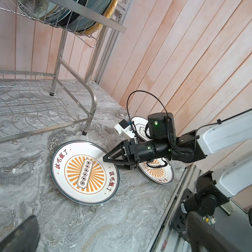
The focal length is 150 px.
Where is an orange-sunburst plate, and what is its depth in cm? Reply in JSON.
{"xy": [83, 175], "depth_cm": 42.4}
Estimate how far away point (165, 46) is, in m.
0.72
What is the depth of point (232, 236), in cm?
52.7
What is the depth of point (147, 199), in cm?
47.2
